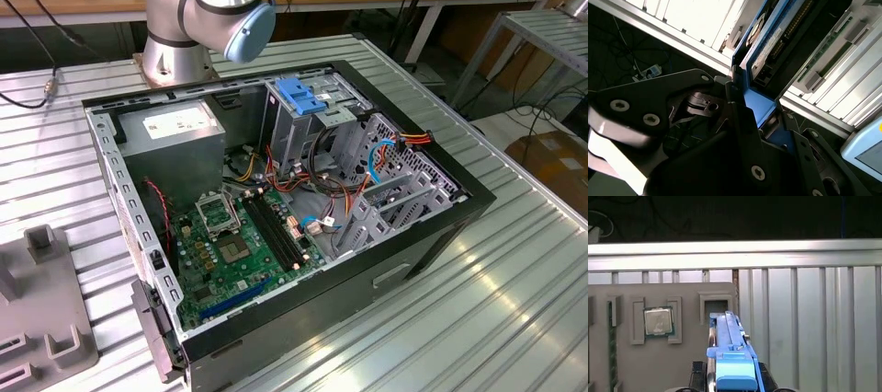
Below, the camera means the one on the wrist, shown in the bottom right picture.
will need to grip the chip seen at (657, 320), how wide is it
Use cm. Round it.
3 cm
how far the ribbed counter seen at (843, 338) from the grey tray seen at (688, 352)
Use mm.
211 mm
